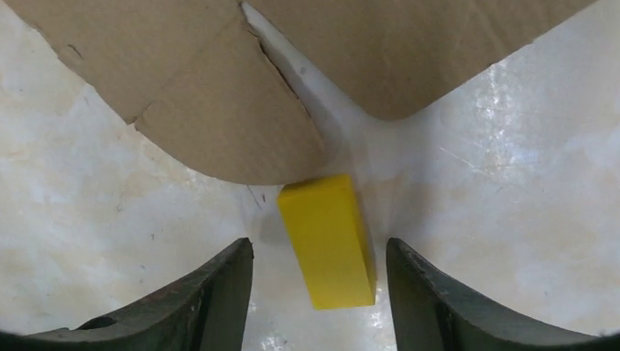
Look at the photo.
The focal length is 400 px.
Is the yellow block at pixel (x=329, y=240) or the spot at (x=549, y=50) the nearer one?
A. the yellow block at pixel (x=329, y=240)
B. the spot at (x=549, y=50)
B
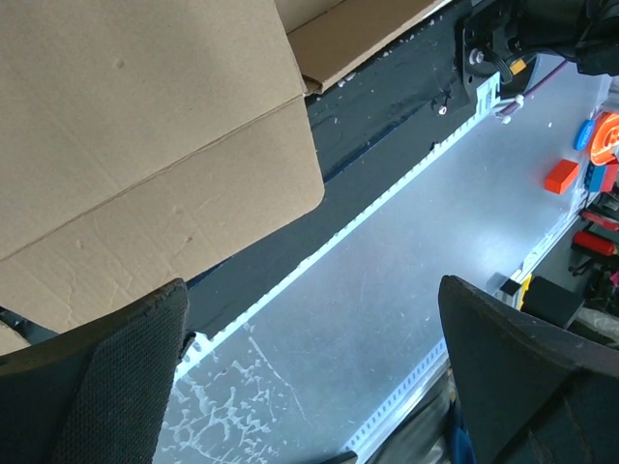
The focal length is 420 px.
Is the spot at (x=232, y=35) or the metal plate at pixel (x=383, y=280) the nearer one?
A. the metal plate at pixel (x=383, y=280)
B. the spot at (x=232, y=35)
B
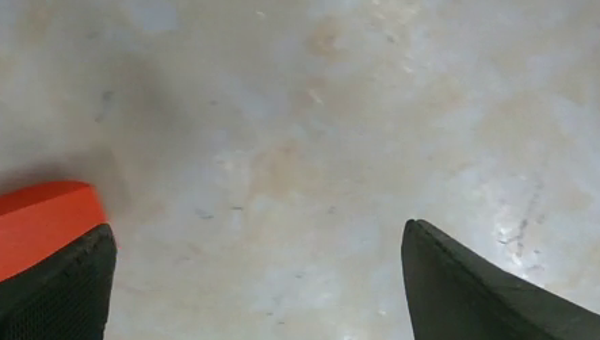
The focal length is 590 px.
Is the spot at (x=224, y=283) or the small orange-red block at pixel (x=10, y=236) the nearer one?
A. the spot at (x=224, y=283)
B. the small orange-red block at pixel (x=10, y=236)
B
